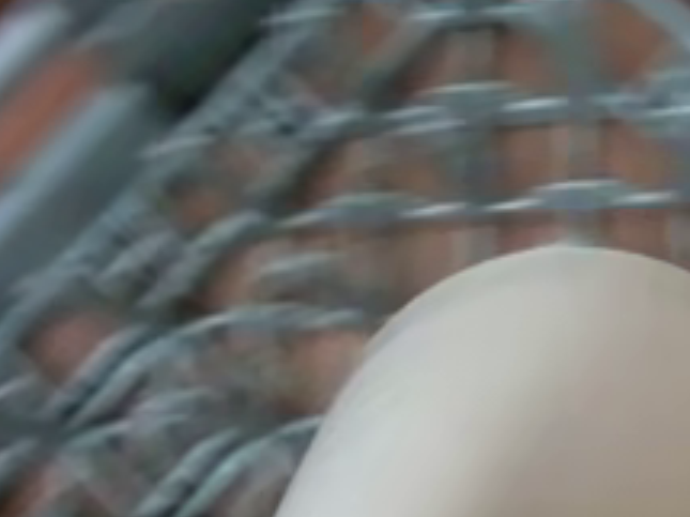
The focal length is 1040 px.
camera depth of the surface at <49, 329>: 0.41 m
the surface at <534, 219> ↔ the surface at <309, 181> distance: 0.08 m
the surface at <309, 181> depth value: 0.40 m
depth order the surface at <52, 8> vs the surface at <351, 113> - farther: the surface at <351, 113>
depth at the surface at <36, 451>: 0.40 m
